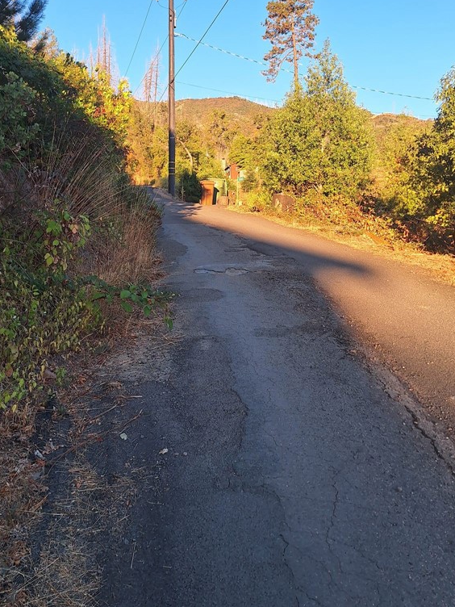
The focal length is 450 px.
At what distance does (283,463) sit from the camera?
9.47 ft

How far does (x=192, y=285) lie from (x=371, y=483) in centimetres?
454

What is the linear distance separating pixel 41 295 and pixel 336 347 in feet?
9.41

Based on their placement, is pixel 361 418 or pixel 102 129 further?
pixel 102 129

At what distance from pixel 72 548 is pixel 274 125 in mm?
15698

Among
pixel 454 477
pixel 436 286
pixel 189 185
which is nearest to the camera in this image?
pixel 454 477

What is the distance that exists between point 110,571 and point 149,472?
2.29ft

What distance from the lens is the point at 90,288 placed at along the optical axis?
4.32 metres

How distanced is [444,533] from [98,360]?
2933 millimetres

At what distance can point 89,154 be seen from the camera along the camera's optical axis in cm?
669

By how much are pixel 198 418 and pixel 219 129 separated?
47939 millimetres

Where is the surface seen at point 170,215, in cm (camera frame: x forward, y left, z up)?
(1653, 212, 330)

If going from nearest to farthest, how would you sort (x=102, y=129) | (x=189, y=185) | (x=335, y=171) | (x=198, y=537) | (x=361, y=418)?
1. (x=198, y=537)
2. (x=361, y=418)
3. (x=102, y=129)
4. (x=335, y=171)
5. (x=189, y=185)

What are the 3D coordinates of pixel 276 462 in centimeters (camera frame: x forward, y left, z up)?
(289, -29, -95)

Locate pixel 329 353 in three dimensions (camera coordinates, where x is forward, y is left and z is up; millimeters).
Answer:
(4523, -974, -470)

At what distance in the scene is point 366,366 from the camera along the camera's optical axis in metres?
4.28

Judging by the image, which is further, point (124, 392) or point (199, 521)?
point (124, 392)

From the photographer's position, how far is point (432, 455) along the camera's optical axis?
3.03 meters

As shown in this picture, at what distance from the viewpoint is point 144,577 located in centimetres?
210

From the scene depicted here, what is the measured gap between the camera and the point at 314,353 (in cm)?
451

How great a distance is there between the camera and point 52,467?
9.02ft

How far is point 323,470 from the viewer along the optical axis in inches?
112

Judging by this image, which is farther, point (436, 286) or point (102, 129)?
point (102, 129)
